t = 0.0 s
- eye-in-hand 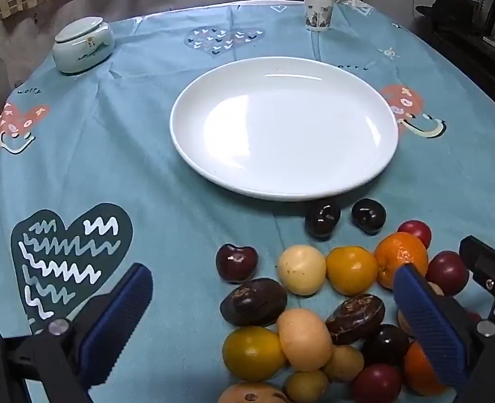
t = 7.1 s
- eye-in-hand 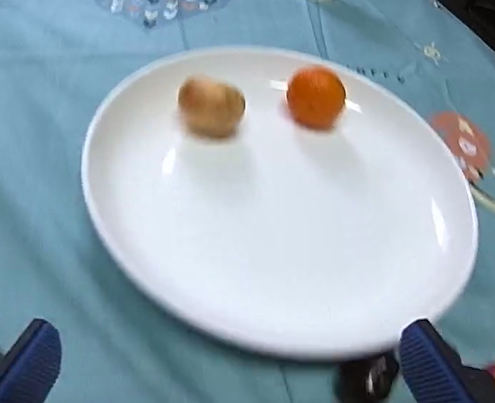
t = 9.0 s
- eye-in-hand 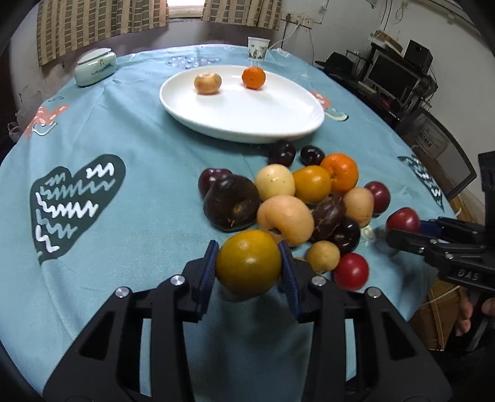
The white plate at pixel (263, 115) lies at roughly 26.7cm from the camera.
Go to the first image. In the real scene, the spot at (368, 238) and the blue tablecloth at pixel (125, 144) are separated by 28.8cm, point to point.
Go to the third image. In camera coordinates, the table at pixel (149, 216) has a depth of 14.7cm.
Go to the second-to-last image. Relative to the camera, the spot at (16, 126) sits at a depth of 29.1cm.
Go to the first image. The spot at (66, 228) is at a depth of 26.1cm.
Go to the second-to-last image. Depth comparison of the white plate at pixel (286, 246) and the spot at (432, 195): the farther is the spot at (432, 195).
